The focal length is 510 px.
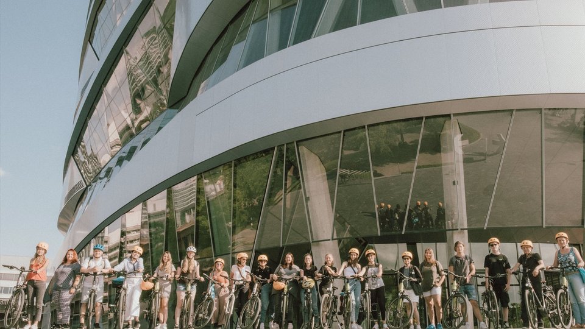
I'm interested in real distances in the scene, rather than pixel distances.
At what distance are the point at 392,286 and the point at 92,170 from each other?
26.7 meters

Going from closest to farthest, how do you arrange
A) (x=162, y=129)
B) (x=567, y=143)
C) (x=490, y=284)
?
(x=490, y=284)
(x=567, y=143)
(x=162, y=129)

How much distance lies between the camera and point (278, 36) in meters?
17.4

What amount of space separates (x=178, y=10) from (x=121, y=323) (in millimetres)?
15624

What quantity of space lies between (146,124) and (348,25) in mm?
15143

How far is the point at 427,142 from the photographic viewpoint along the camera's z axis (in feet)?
46.8

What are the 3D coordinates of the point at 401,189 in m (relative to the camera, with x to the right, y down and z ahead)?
(3.06, 0.69, 14.32)

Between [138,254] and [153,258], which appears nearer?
[138,254]

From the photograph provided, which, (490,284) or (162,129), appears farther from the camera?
(162,129)

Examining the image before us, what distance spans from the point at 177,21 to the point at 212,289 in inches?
590

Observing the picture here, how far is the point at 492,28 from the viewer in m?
13.7

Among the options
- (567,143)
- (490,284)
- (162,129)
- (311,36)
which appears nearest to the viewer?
(490,284)

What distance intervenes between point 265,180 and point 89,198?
21.1 metres

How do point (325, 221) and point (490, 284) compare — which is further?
point (325, 221)

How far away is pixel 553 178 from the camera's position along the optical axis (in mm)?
13555

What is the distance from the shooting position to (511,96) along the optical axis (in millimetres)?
13266

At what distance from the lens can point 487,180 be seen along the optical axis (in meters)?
13.8

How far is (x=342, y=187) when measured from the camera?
15.1m

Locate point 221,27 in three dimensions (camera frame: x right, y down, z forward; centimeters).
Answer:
(-299, -579, 2147)

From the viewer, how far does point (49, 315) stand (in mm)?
10531

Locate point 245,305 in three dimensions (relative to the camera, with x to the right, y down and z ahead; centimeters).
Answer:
(-104, 311, 1122)

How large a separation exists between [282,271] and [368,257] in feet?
6.59

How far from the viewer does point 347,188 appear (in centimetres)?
1506
